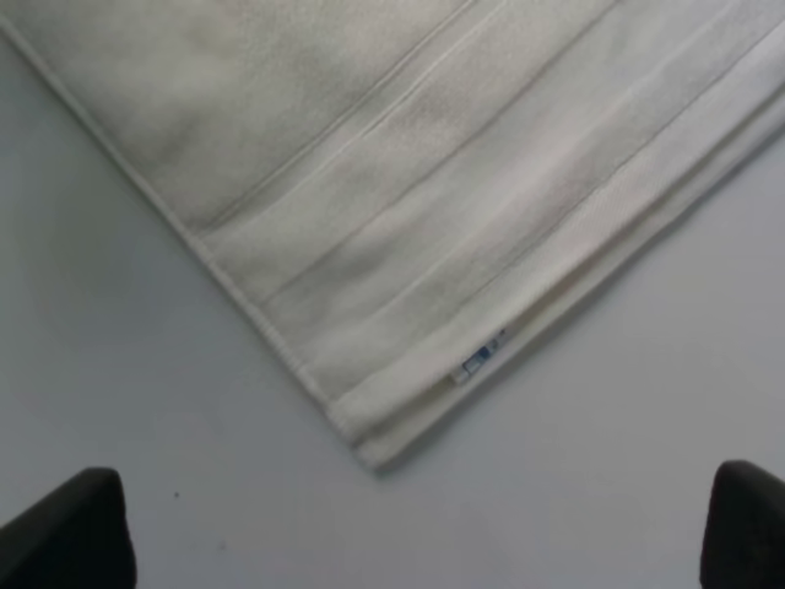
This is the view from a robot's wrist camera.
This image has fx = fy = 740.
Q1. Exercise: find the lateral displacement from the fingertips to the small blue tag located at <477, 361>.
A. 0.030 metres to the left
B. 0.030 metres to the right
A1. B

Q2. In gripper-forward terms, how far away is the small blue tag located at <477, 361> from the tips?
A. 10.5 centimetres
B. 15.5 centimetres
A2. B

